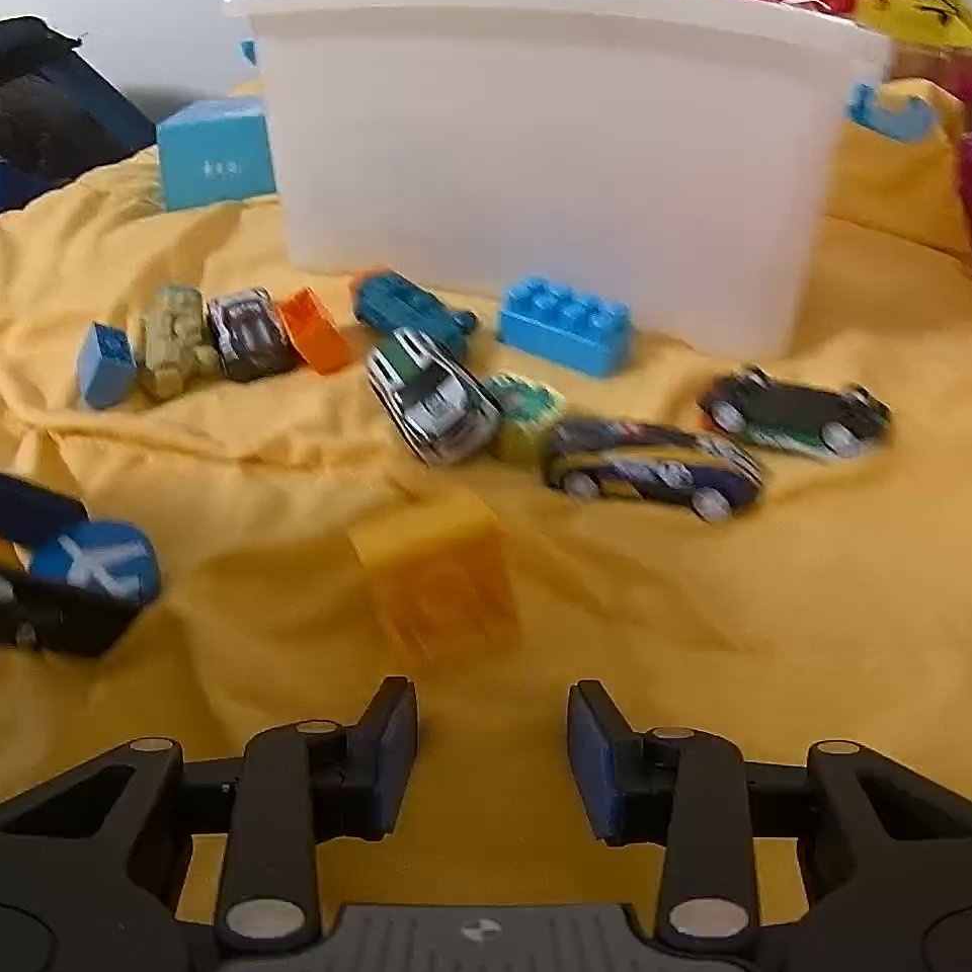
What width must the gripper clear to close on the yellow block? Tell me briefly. It measures about 3.1 cm.
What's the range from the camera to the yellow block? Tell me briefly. 16.1 cm or so.
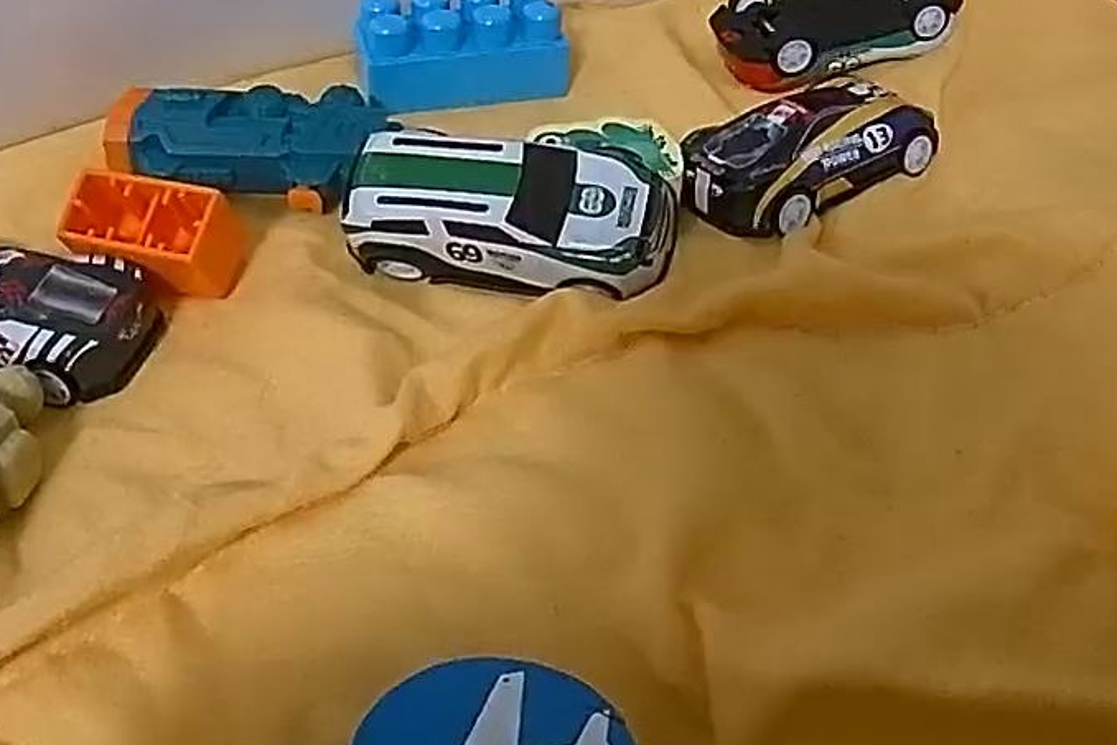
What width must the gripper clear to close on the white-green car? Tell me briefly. It measures about 2.6 cm.
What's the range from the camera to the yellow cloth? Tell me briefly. 18.5 cm or so.
